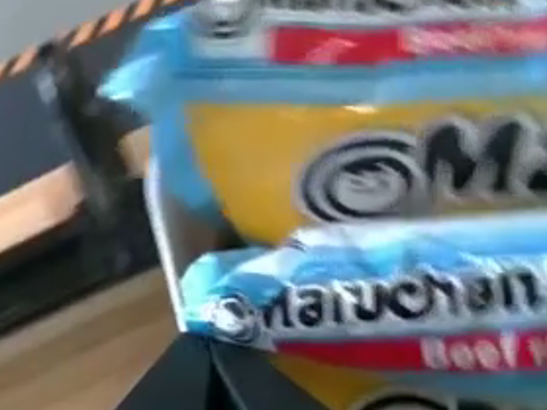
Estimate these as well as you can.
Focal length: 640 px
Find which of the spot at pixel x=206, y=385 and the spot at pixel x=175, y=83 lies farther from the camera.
The spot at pixel x=175, y=83
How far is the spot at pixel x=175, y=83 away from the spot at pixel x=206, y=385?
Approx. 5.4 centimetres
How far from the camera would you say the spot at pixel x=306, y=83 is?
Approx. 11.1 centimetres
